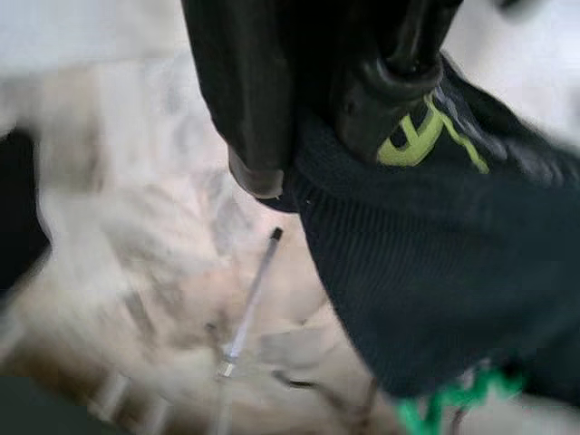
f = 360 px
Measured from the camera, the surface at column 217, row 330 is 1.240 m away.
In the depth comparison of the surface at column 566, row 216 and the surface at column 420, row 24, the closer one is the surface at column 420, row 24.
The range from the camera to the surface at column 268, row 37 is 0.084 m.
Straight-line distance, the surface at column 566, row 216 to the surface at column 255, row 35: 0.115 m.
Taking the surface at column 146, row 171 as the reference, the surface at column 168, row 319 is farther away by 0.284 m.
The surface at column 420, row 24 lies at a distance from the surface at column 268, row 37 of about 0.035 m.
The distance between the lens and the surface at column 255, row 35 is 0.084 m.
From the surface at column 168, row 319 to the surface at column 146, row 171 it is 0.547 m.
